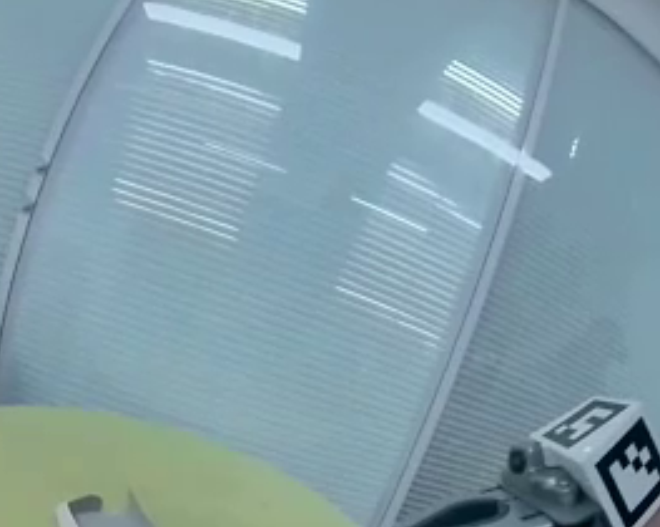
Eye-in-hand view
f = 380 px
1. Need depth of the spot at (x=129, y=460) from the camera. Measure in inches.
20.8 in
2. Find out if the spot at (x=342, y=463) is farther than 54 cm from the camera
yes
